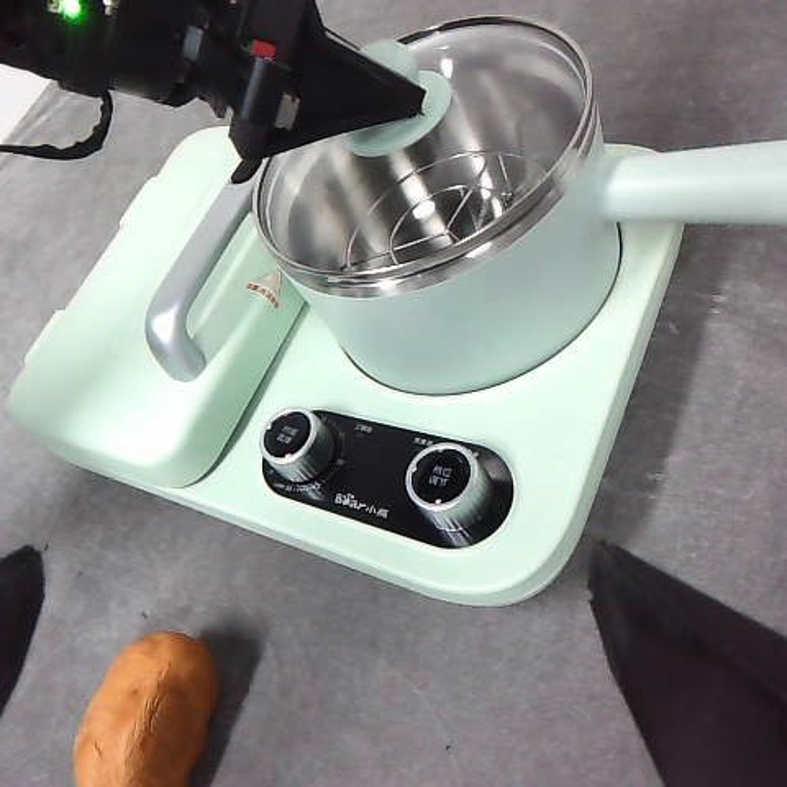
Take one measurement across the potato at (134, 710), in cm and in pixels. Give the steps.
Physical size ≈ 5.9 cm
Opposite edges: (91, 700), (209, 729)
Apparent size = √((209 - 91)² + (729 - 700)²) = 122 px
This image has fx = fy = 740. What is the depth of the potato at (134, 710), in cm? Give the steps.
Distance = focal length × physical size / apparent size = 740 × 5.9 / 122 = 35.8 cm
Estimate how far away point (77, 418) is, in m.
0.427
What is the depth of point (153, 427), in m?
0.393
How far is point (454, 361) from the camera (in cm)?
33.4
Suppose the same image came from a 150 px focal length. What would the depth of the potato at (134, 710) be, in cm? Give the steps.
Distance = focal length × physical size / apparent size = 150 × 5.9 / 122 = 7.3 cm
